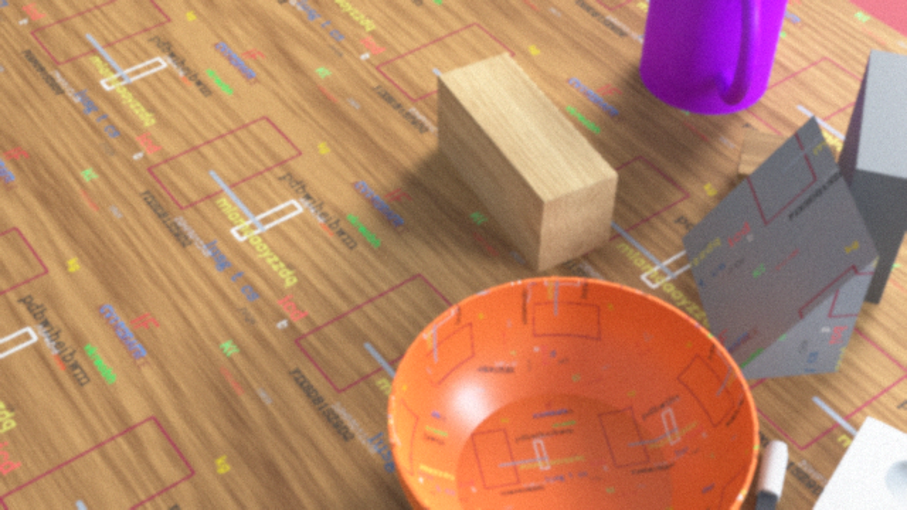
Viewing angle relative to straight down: 43°
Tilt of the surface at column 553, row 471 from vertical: 90°
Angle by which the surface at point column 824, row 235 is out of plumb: 34°
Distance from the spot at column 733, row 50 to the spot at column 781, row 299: 7 in
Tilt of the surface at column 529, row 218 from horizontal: 90°
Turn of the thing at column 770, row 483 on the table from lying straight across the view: 72°
